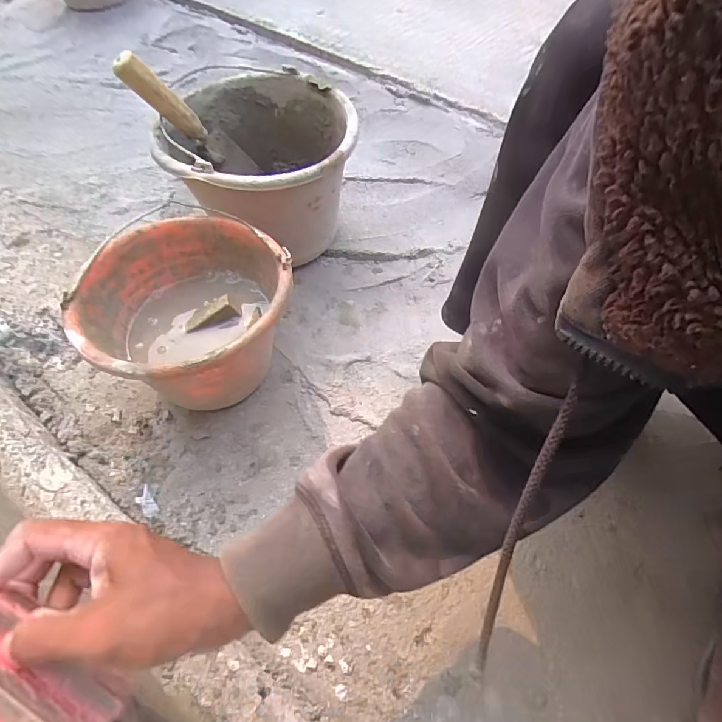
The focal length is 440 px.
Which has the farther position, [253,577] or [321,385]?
[321,385]

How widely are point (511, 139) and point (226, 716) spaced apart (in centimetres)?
51.0

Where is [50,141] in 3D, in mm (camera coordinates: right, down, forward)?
(-677, -478, 951)

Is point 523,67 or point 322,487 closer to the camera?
point 322,487

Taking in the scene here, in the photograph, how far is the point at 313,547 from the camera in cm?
26.1

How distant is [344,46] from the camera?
1.154m

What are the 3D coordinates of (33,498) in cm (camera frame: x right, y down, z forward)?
(-34.6, 14.5, 46.2)

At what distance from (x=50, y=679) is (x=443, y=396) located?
27.3cm

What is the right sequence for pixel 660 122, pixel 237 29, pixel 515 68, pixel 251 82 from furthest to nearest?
pixel 237 29 > pixel 515 68 > pixel 251 82 > pixel 660 122

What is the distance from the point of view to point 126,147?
900 millimetres

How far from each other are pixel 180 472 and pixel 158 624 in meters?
0.340

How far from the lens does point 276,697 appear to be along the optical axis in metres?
0.375

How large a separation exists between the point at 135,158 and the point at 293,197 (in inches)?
19.95

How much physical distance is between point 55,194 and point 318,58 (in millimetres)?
734

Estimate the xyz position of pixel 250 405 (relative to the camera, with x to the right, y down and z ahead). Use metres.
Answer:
(-0.151, 0.061, 0.598)

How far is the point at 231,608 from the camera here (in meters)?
0.244

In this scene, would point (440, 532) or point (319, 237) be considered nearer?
point (440, 532)

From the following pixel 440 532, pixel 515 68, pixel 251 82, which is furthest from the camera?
pixel 515 68

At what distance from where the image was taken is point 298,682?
0.416m

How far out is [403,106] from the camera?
1.007 m

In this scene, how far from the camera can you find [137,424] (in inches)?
23.14

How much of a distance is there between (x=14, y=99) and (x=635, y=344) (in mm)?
1394

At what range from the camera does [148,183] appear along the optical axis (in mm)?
849
